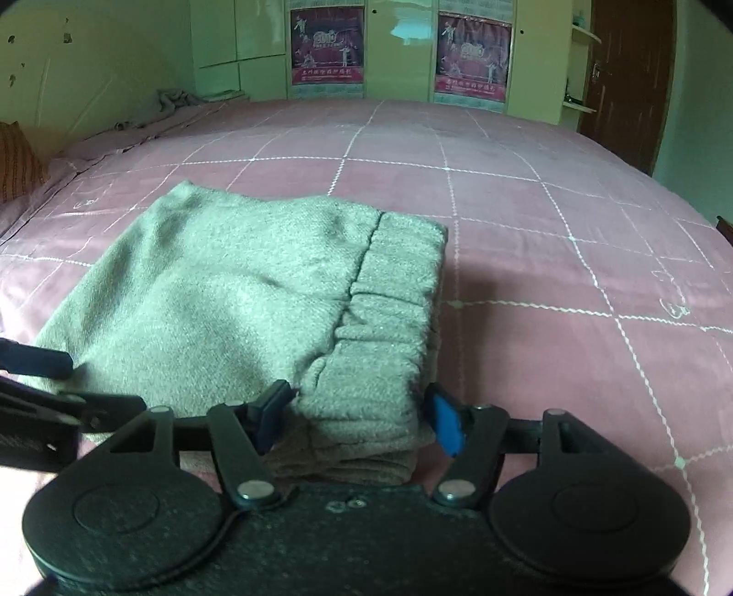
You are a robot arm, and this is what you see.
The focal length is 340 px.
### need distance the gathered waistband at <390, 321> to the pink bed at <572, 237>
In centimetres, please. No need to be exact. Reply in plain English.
Close to 34 cm.

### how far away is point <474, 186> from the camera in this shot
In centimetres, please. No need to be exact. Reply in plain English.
Around 47 cm.

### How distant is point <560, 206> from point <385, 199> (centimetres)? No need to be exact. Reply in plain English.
Straight line: 27 cm.

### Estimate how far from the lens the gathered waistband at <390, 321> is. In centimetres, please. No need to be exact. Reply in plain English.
Maybe 17 cm.

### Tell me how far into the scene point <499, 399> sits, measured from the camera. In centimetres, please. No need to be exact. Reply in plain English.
Its depth is about 21 cm.

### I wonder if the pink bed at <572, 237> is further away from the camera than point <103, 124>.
no

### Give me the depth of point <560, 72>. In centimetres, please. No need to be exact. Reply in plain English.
About 133 cm.

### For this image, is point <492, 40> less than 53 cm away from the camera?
no

